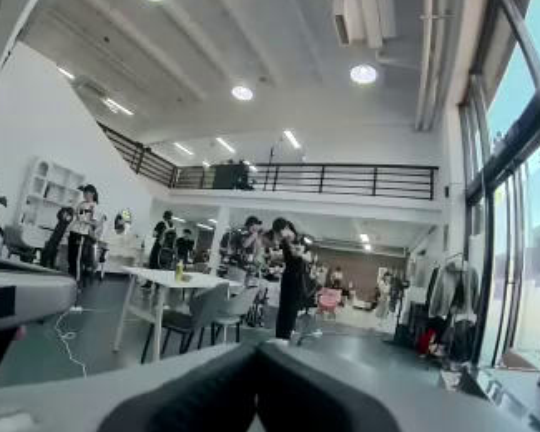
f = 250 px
(1) Is it the spot at <364, 185> or the spot at <467, 238> that's farther from the camera?
Solution: the spot at <364, 185>
(2) Is it the spot at <346, 113> or the spot at <243, 32> that's farther from the camera?
Solution: the spot at <346, 113>
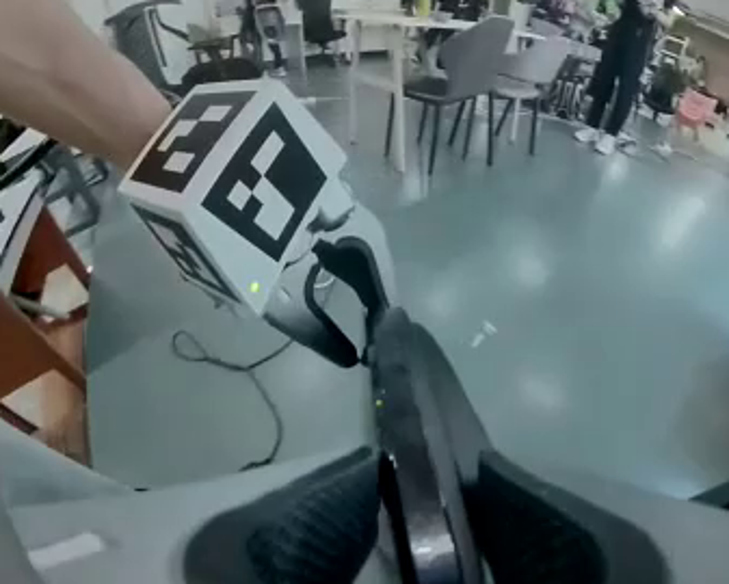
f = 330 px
(3) Is it the spot at <349, 141> or the spot at <260, 130> that's farther from the camera?
Solution: the spot at <349, 141>
(4) Is it the spot at <559, 156> or the spot at <241, 117> that's farther from the camera?
Solution: the spot at <559, 156>
